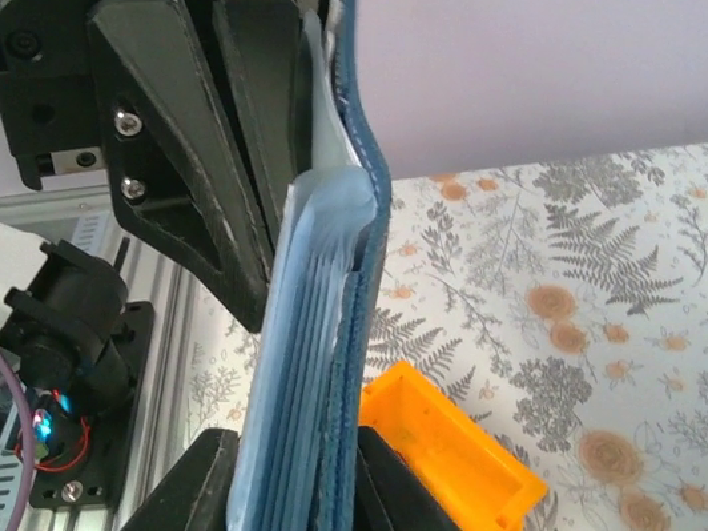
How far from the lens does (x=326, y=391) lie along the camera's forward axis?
0.076m

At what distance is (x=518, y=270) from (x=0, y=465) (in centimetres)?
48.6

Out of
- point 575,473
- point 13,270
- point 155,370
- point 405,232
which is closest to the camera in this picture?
point 13,270

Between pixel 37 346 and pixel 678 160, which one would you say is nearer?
pixel 37 346

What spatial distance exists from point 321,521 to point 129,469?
0.423 m

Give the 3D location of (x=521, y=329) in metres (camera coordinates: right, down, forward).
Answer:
(0.142, 0.055, 0.516)

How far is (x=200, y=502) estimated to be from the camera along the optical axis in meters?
0.067

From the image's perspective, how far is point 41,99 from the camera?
0.139 m

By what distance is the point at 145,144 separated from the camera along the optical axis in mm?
140

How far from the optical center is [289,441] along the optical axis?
7.2cm

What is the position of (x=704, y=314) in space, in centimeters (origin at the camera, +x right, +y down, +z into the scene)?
(29.3, 4.1, 51.9)

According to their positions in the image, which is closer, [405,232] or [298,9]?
[298,9]

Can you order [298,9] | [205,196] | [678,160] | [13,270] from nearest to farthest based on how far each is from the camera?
1. [205,196]
2. [298,9]
3. [13,270]
4. [678,160]

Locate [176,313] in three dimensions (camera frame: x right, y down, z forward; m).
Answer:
(-0.175, 0.047, 0.545)

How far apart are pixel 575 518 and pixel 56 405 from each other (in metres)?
0.397

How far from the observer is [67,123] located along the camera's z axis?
14.7 centimetres

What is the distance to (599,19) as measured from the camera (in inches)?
24.06

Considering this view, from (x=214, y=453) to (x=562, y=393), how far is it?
0.438m

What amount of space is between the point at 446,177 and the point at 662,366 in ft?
0.964

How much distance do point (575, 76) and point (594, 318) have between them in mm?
289

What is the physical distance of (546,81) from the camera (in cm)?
65.6

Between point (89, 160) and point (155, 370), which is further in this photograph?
point (155, 370)

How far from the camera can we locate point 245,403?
47.4 centimetres
